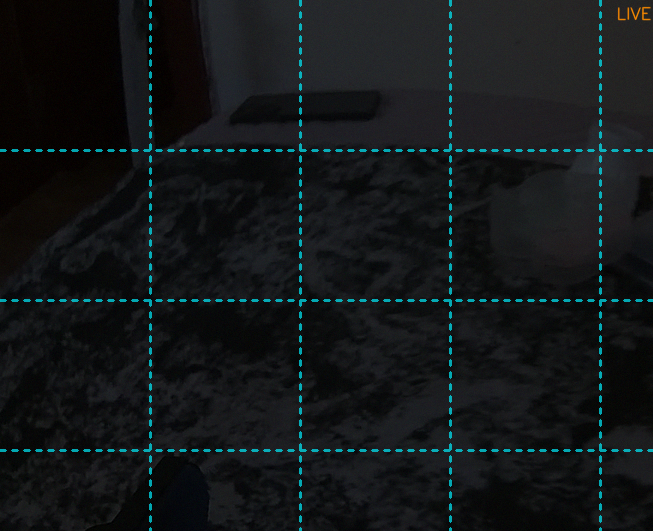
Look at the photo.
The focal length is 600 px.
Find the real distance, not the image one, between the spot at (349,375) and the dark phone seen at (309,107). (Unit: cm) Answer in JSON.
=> {"value_cm": 40.1}
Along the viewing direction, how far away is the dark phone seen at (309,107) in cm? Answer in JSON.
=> {"value_cm": 64.4}
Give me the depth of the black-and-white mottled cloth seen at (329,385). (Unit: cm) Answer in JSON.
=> {"value_cm": 31.4}
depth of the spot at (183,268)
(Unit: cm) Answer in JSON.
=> {"value_cm": 42.0}
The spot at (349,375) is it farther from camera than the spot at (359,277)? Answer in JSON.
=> {"value": false}
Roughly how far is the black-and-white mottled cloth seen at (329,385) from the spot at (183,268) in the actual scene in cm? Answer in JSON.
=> {"value_cm": 16.0}
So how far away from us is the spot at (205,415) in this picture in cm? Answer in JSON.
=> {"value_cm": 30.7}
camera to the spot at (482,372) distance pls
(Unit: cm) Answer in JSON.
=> {"value_cm": 30.9}
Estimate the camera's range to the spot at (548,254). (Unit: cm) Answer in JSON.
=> {"value_cm": 35.2}
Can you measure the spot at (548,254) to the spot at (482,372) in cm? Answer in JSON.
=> {"value_cm": 9.5}
